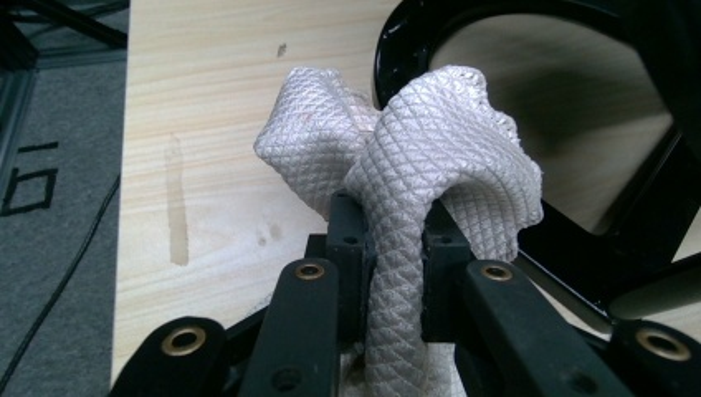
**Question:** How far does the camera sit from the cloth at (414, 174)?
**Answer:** Around 8.5 centimetres

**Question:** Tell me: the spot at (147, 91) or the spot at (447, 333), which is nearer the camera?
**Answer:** The spot at (447, 333)

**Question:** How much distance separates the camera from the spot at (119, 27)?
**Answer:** Around 119.8 centimetres

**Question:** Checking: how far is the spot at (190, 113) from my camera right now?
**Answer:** Around 23.9 centimetres

